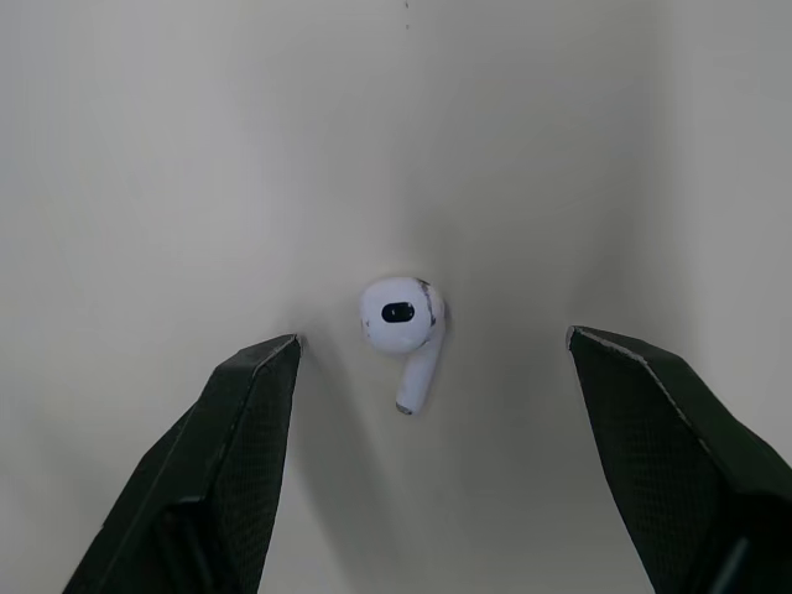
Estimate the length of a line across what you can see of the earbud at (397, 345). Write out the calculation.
Real span ≈ 1.6 cm
Edge pixels: (374, 345), (441, 345)
Span in pixels = 441 − 374 = 67 px
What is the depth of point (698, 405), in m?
0.066
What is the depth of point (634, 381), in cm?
7.6
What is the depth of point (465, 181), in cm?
10.1
